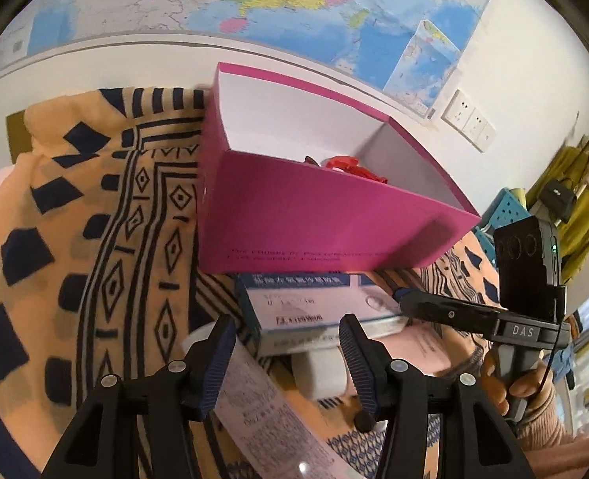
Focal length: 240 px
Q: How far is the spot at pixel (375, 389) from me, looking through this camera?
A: 7 centimetres
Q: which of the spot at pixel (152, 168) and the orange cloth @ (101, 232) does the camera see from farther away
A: the spot at pixel (152, 168)
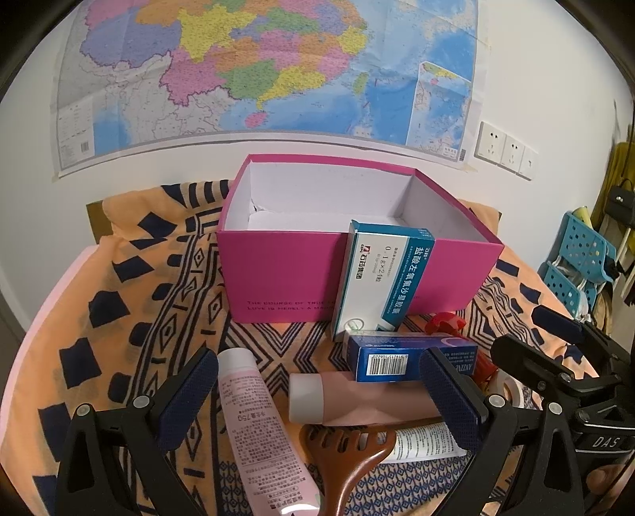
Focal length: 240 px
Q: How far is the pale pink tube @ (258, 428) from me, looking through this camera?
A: 14 centimetres
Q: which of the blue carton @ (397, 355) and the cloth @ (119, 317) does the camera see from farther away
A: the cloth
